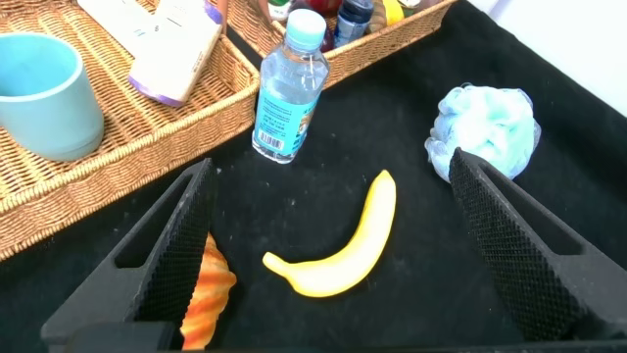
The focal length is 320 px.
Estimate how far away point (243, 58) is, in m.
0.356
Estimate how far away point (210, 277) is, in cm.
25.9
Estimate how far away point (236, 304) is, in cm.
29.4
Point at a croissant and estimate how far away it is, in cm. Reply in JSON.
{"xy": [217, 280], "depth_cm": 26.4}
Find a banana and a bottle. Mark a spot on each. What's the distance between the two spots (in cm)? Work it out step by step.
Banana: at (323, 277), depth: about 29.7 cm
Bottle: at (295, 65), depth: about 28.1 cm
Difference across the image: about 19.6 cm
Depth difference = 29.7 - 28.1 = 1.6 cm
Straight-line distance = sqrt(difference across the image^2 + depth difference^2) = sqrt(19.6^2 + 1.6^2) = 19.7 cm
